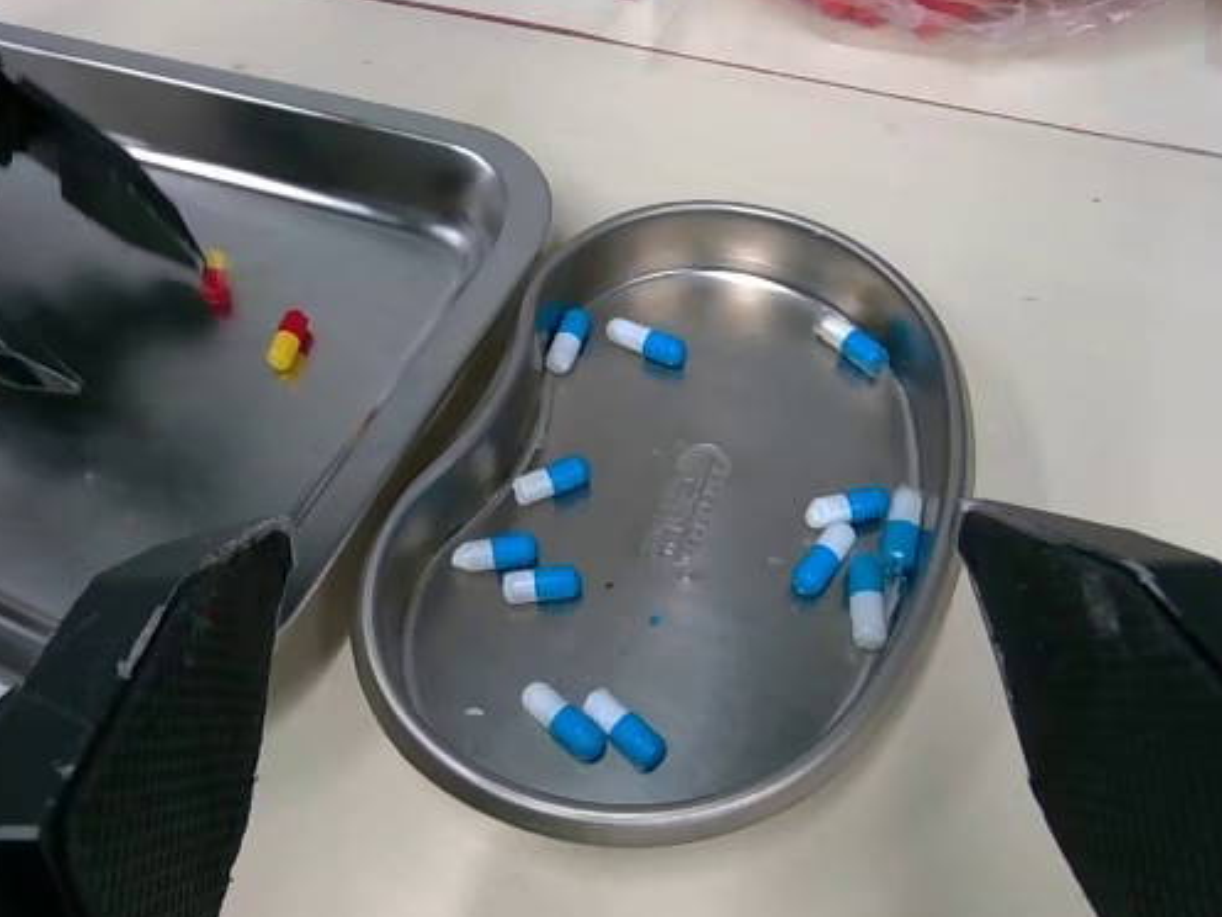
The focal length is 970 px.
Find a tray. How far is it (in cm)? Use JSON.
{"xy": [713, 454], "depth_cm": 24.3}
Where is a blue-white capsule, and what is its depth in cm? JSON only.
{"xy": [816, 570], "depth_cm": 21.4}
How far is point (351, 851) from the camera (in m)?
0.190
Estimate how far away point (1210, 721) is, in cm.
6.6
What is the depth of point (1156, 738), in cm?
7.1
